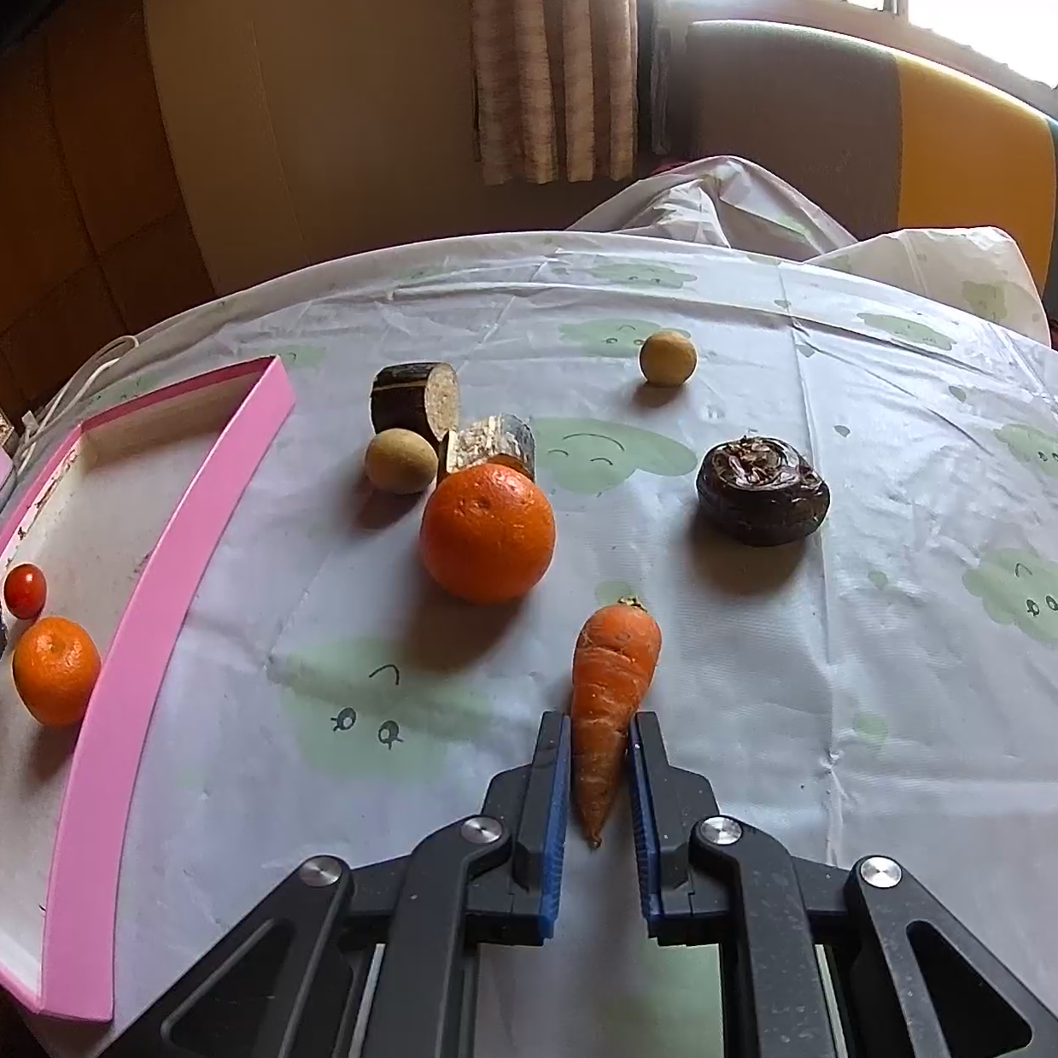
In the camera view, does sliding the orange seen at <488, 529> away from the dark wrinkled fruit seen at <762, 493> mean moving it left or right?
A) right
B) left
B)
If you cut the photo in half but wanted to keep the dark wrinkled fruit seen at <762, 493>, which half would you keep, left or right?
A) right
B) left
A)
